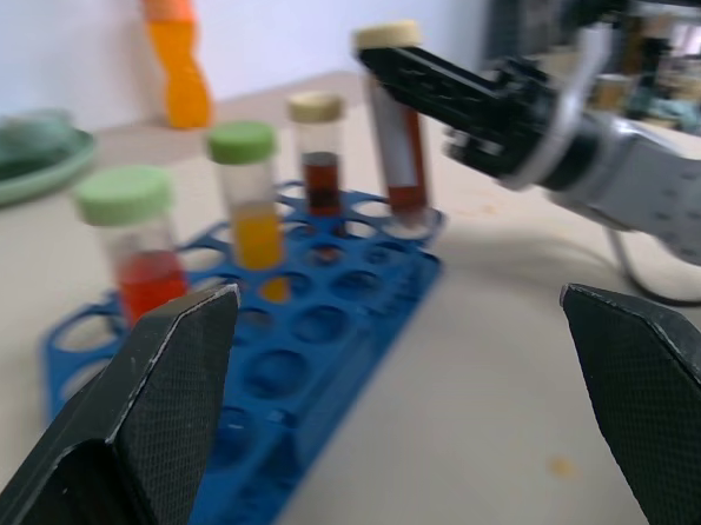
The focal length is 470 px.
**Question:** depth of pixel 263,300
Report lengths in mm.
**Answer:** ~234 millimeters

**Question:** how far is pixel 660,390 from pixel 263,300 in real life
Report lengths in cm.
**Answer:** ~18.8 centimeters

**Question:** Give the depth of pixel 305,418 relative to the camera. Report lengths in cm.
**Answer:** ~18.7 centimeters

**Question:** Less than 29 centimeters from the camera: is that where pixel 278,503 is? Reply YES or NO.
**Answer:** YES

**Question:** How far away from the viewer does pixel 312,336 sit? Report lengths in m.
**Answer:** ~0.217 meters

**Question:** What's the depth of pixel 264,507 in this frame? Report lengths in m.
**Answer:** ~0.183 meters

